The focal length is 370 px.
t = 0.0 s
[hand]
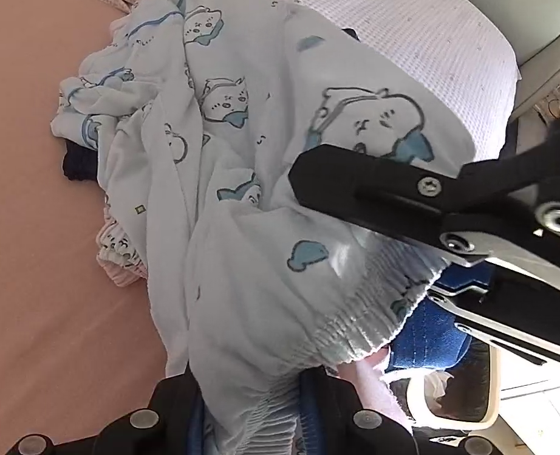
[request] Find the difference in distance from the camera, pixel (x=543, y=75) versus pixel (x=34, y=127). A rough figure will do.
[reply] 32 cm
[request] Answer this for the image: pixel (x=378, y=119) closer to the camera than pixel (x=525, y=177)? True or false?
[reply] false
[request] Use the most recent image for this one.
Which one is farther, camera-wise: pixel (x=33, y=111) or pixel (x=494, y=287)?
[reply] pixel (x=33, y=111)
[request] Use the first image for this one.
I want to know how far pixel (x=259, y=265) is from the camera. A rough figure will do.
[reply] 10 cm
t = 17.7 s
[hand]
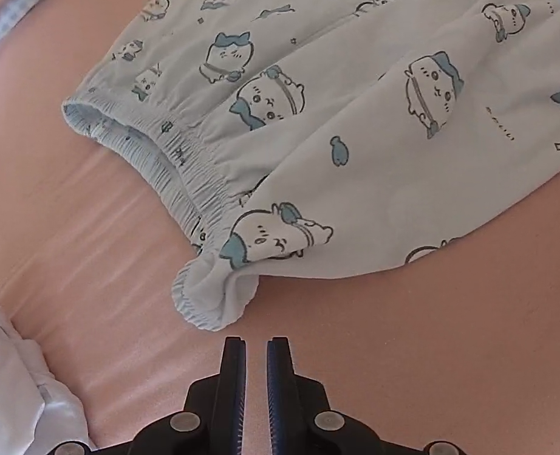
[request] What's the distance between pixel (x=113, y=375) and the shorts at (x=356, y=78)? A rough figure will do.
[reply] 21 cm
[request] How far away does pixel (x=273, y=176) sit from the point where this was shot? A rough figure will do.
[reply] 16 cm
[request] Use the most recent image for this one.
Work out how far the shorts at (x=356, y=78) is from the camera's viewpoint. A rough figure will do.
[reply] 19 cm
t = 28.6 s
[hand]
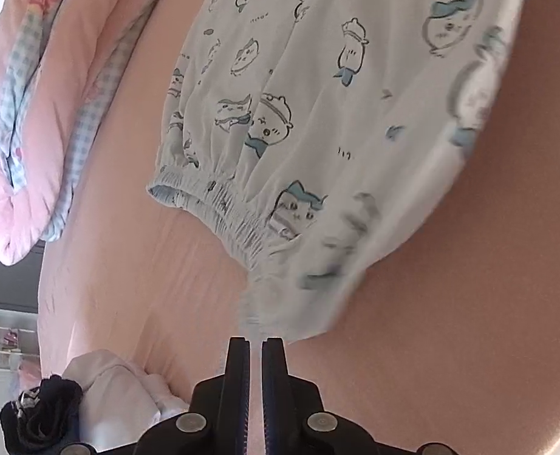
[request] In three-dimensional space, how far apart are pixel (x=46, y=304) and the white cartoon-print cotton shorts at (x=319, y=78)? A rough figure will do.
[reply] 116 cm
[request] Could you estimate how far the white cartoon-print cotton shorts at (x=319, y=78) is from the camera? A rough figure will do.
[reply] 20 cm
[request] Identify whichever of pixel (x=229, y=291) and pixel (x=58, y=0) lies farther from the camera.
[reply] pixel (x=58, y=0)
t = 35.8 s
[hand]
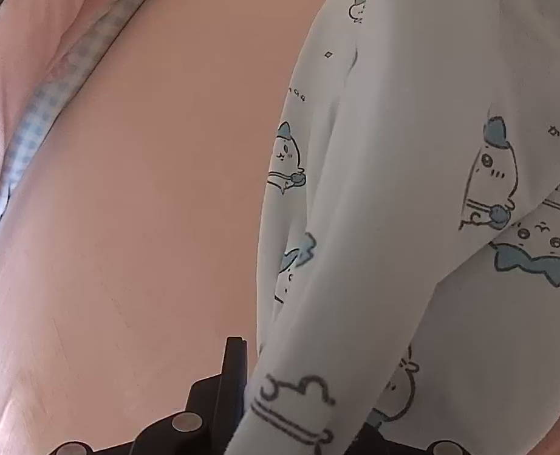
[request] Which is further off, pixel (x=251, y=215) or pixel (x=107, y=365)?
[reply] pixel (x=107, y=365)
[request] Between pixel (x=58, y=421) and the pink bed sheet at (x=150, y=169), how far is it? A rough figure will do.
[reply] 28 cm
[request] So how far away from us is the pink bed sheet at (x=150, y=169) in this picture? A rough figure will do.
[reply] 31 cm
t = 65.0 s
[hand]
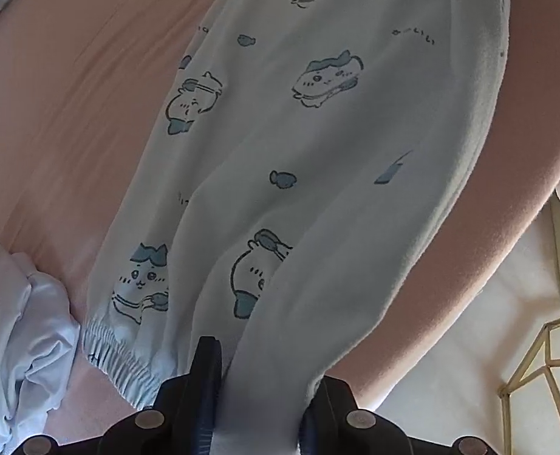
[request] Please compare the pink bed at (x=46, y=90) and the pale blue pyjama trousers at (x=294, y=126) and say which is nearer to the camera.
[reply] the pale blue pyjama trousers
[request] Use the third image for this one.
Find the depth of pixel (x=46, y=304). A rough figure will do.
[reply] 101 cm
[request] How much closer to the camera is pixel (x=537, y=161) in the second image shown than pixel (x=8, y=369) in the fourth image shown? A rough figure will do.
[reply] 27 cm
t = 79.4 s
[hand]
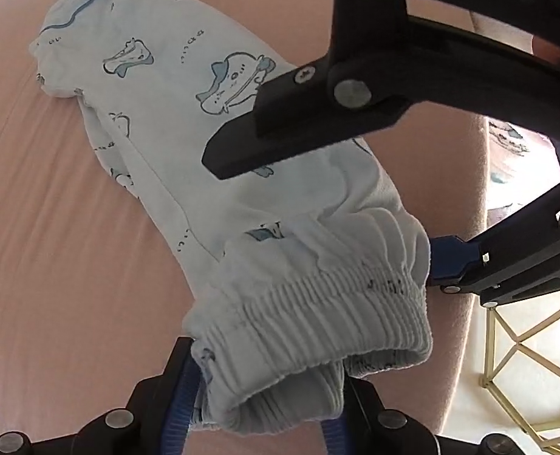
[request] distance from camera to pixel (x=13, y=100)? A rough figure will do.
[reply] 24 cm
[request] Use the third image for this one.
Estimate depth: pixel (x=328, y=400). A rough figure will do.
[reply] 17 cm
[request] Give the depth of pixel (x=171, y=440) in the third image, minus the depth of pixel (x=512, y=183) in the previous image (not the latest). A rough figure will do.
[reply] -4 cm
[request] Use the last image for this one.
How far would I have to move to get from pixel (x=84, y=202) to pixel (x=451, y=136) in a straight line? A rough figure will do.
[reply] 19 cm
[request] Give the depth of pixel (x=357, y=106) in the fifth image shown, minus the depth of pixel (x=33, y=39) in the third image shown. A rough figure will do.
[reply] -47 cm
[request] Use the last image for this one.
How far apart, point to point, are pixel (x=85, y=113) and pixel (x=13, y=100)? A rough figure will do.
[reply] 12 cm
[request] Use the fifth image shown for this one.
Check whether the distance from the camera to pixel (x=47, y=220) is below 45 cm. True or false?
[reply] true
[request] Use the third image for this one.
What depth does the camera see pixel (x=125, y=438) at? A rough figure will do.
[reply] 21 cm
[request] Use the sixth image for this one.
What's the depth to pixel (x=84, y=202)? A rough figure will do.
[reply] 18 cm
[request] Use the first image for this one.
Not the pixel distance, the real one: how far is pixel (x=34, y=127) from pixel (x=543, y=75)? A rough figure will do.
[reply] 79 cm
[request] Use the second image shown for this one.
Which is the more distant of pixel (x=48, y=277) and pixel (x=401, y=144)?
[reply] pixel (x=48, y=277)
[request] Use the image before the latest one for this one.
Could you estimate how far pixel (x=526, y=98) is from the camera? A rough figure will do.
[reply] 11 cm
